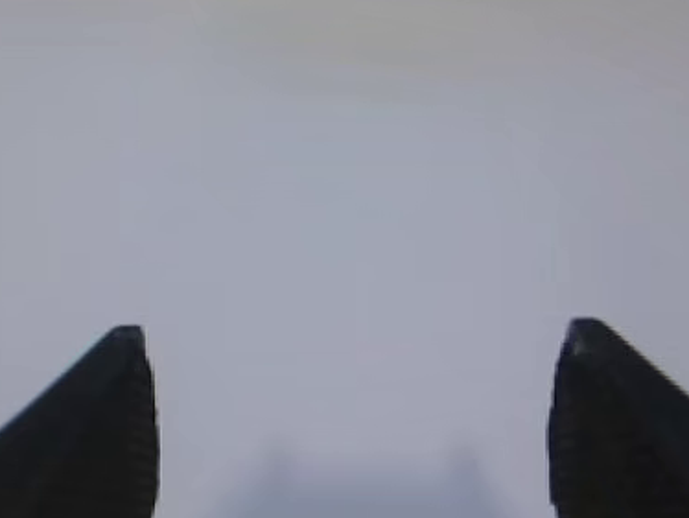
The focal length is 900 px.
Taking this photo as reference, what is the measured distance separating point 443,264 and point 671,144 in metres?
0.132

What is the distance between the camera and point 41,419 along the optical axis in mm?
94

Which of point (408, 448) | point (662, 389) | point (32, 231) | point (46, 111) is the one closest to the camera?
point (662, 389)

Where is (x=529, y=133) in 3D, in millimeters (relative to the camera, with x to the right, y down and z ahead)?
(88, -59, 423)

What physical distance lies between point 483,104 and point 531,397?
148 millimetres

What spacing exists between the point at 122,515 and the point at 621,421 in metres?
0.055

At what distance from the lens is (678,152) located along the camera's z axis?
421 mm

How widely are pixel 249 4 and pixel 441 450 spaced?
0.247 meters

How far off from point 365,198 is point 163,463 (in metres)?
0.139

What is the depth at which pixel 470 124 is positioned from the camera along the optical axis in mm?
425

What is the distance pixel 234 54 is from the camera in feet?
1.449

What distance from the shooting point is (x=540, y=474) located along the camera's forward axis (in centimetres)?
34.2

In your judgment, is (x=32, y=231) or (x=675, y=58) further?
(x=675, y=58)

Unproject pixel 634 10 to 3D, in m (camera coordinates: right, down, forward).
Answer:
(0.155, -0.132, 0.470)

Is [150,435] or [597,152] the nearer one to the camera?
[150,435]

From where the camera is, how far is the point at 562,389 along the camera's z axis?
11.6 centimetres

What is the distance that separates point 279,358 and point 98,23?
0.672ft

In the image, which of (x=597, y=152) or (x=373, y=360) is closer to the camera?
(x=373, y=360)

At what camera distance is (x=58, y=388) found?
0.100 m

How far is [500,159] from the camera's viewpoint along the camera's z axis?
415mm

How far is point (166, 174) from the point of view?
0.403 m

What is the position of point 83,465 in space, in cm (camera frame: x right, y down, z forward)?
(-2.6, 2.0, 9.2)

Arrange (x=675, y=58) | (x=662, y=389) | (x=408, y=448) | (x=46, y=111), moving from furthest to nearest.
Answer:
(x=675, y=58)
(x=46, y=111)
(x=408, y=448)
(x=662, y=389)
